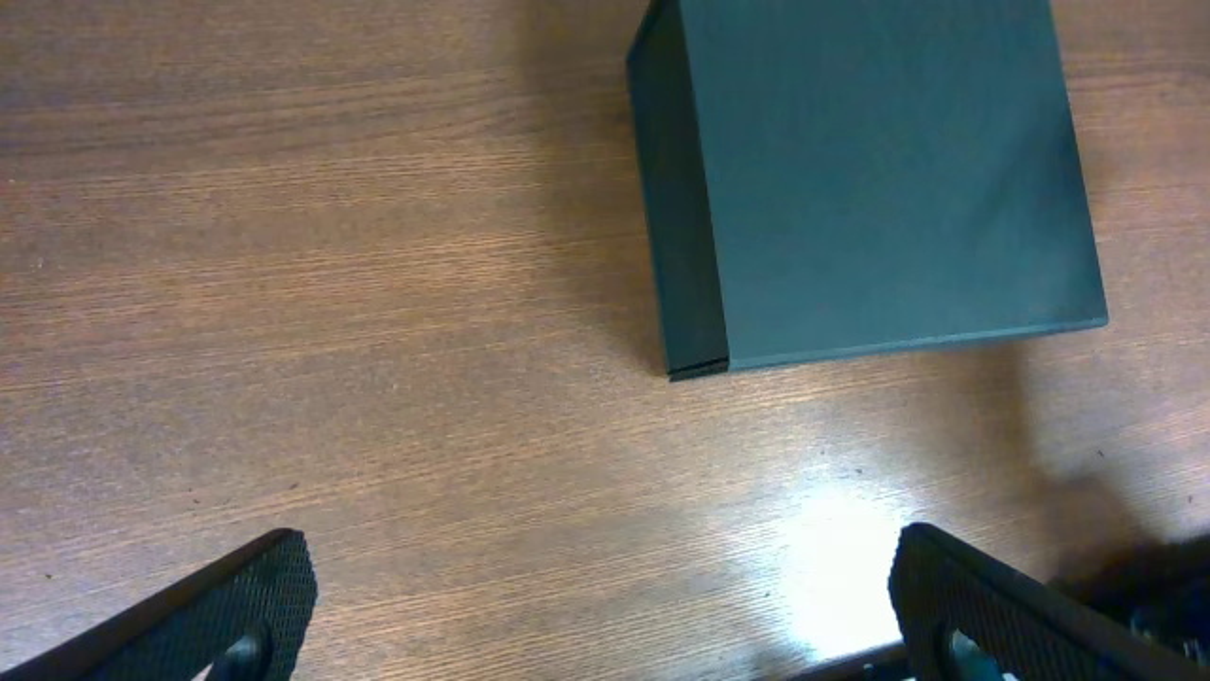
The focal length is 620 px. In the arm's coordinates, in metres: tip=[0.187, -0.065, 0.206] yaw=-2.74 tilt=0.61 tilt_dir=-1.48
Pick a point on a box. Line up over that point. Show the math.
Box: at (872, 224)
Where the gripper would land: (511, 460)
Offset right in the image ≈ 0.151 m
Offset up in the image ≈ 0.108 m
Image right, in the arm's axes = (cos(yaw), sin(yaw)) = (cos(-2.74), sin(-2.74)) = (-0.920, -0.391)
Image up, in the arm's axes = (-sin(yaw), cos(yaw)) = (0.391, -0.920)
Move = offset right * image right + offset up * image up = 0.151 * (-0.920, -0.391) + 0.108 * (0.391, -0.920) = (-0.097, -0.158) m
Target = tip + move = (0.187, -0.065) + (-0.097, -0.158) = (0.090, -0.223) m
Distance to move = sqrt((-0.097)^2 + (-0.158)^2) = 0.185 m
Lined up before the move (within 0.02 m)? 0.185 >= 0.02, so no
